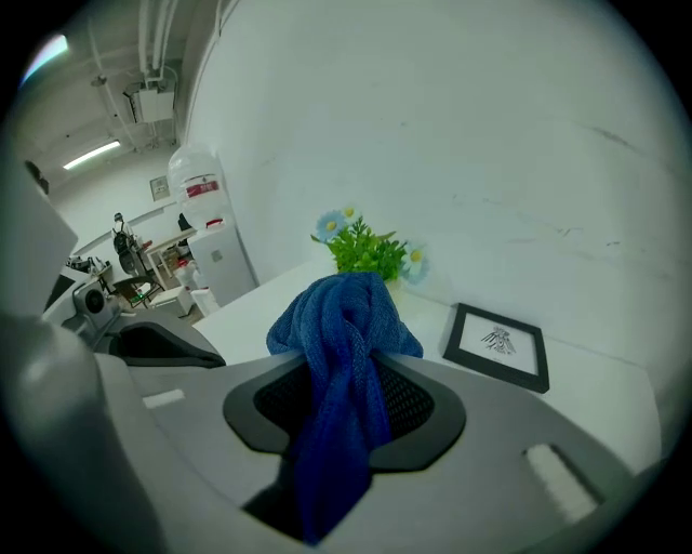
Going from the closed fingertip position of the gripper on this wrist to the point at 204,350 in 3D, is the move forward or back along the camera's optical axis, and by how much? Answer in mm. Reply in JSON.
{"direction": "back", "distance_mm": 26}

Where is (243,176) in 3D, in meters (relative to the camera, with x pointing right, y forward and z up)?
(-0.425, 0.540, 0.381)

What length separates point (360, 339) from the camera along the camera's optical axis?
0.282ft

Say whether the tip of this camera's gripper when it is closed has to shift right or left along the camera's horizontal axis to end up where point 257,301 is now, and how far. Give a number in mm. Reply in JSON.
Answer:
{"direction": "left", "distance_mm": 176}

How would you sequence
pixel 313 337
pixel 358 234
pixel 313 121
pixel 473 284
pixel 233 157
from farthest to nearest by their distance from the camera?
pixel 233 157
pixel 313 121
pixel 473 284
pixel 358 234
pixel 313 337

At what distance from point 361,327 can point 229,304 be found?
1.078ft

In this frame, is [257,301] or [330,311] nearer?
[330,311]

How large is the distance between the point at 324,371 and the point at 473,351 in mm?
195

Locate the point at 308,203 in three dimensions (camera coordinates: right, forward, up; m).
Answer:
(-0.095, 0.363, 0.158)

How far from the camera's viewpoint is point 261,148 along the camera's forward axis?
0.395 meters

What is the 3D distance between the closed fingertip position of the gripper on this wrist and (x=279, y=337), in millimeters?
46

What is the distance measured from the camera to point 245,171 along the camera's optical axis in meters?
0.510

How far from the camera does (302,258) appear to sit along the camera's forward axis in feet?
1.561

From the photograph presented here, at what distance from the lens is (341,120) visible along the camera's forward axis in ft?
0.740

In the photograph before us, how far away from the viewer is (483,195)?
158 mm

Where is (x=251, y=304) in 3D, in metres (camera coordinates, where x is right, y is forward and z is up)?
(-0.194, 0.293, -0.067)

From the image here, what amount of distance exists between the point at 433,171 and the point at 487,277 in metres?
0.167

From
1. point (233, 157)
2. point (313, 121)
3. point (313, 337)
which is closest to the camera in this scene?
point (313, 337)

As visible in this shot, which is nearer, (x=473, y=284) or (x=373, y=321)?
(x=373, y=321)

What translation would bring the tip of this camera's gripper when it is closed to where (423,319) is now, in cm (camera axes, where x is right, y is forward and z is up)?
(12.2, 12.8, -2.3)

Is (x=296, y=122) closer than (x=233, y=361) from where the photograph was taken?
No

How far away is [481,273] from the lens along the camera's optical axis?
19.6 cm

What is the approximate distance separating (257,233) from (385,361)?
72.0 cm

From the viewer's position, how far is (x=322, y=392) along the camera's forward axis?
0.080 meters

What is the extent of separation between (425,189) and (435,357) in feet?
0.734

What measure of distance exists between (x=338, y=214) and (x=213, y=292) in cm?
103.0

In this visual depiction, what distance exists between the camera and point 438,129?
154 mm
